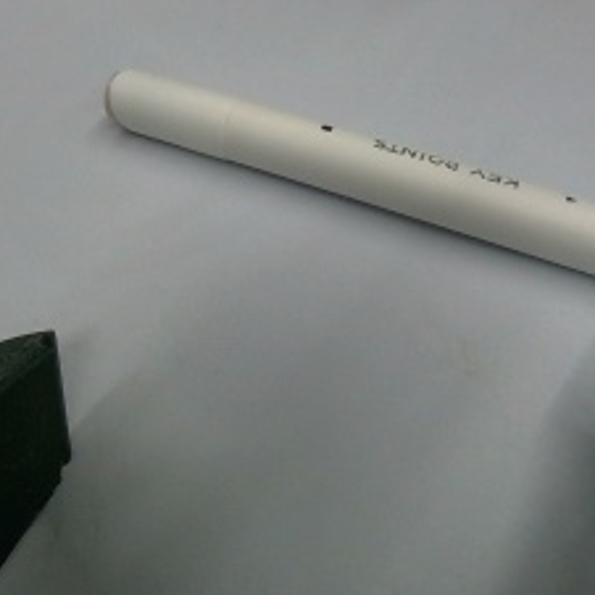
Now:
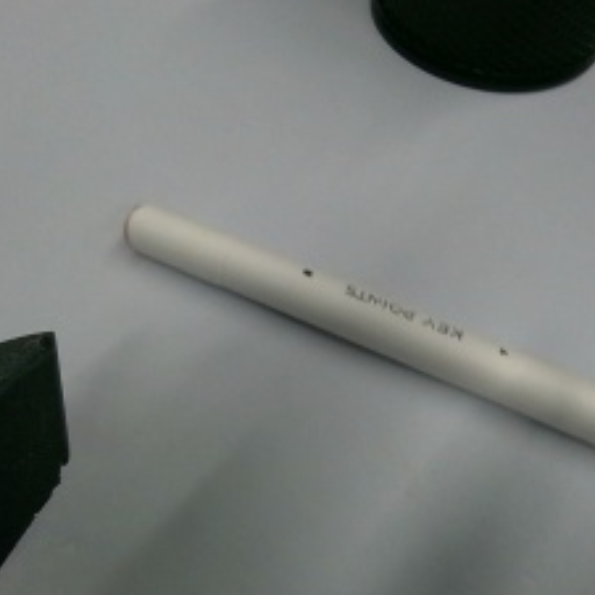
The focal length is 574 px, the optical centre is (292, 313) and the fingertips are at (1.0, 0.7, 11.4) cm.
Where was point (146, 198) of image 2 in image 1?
[125, 64]
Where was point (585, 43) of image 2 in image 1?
out of view
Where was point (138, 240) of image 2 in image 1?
[124, 116]
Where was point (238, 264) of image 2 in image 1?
[242, 129]
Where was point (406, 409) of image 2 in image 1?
[456, 282]
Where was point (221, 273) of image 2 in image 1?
[224, 143]
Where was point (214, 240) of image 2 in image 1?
[213, 103]
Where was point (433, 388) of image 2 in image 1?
[486, 254]
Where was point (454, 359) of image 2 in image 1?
[510, 216]
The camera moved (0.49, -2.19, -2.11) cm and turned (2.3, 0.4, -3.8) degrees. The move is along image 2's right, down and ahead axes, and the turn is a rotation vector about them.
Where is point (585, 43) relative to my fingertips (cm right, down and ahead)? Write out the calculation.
In image 1: out of view, so can't triangulate
Depth ≈ 18.4 cm
Right of the camera ≈ 9.5 cm
Down from the camera ≈ -8.8 cm
Offset = (right, down, depth) - fingertips = (9.5, -8.8, 18.4) - (1.0, 0.7, 11.4) = (8.5, -9.5, 7.0) cm
Between the fingers? no
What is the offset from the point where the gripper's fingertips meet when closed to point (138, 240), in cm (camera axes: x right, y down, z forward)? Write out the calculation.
In image 1: (124, 116)
Lens distortion: small
Without the rotation = (124, 116) rotated by (-2.3, -0.4, 3.8) degrees = (134, 130)
Disparity in y = 130 - 240 = -110 px
Pixels from centre = 130 - 313 = -183 px
Depth = (focal length · move down - pixels from centre · move ahead) / disparity = (574 · (-2.19) - (-183) · (-2.11)) / (-110) = (-1257.06 - 386.13) / (-110) = -1643.19 / (-110) = 14.9 cm
Right of the camera = (x - centre x) · depth / focal length = (138 - 292) · 14.9 / 574 = -4.0 cm
Down from the camera = (y - centre y) · depth / focal length = (240 - 313) · 14.9 / 574 = -1.9 cm
Offset = (right, down, depth) - fingertips = (-4.0, -1.9, 14.9) - (1.0, 0.7, 11.4) = (-5.0, -2.6, 3.5) cm
Between the fingers? no
